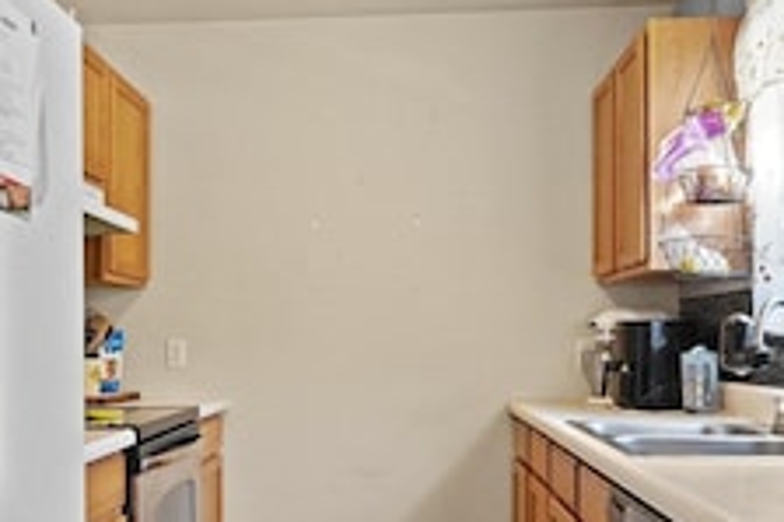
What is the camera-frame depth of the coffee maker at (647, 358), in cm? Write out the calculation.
Opposite edges: (648, 317), (647, 410)
Real span across the view ≈ 30.5 cm
Span in the image = sqrt((648 - 647)^2 + (410 - 317)^2) = 93 px
Focal length ≈ 1000 px
Depth = focal length * real span / span in the image = 1000 * 30.5 / 93 = 328.0 cm
